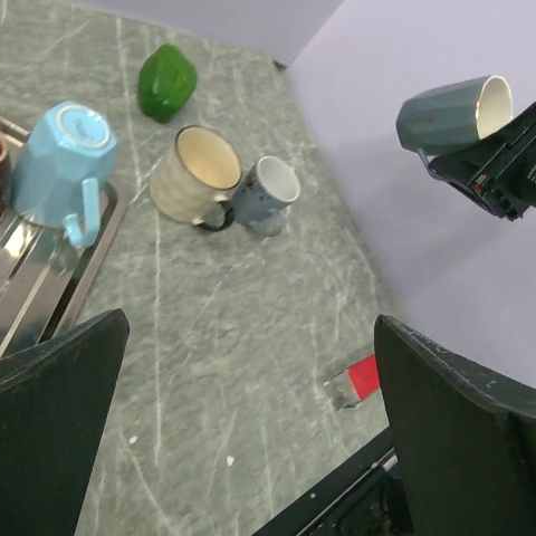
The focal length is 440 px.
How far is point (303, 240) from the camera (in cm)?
68.4
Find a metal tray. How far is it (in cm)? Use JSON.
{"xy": [24, 281], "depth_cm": 40.7}
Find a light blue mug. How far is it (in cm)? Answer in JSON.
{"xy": [65, 164], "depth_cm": 37.8}
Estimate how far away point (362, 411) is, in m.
0.601
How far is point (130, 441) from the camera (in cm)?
40.3
